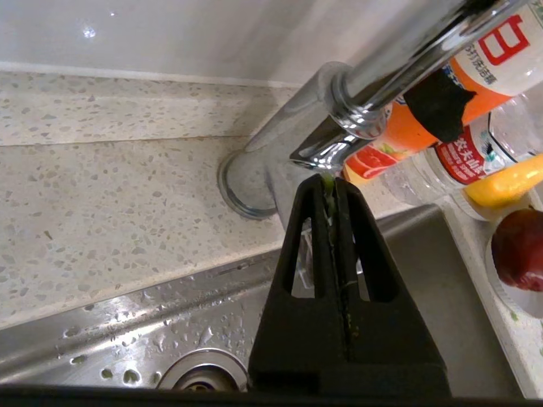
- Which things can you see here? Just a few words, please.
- Sink, tap, bottles, red fruit, black gripper
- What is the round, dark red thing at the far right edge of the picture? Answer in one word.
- Apple
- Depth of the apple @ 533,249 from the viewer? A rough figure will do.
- Maybe 35 cm.
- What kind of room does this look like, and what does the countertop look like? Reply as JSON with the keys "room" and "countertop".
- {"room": "kitchen", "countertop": "pale speckled stone-like surface"}
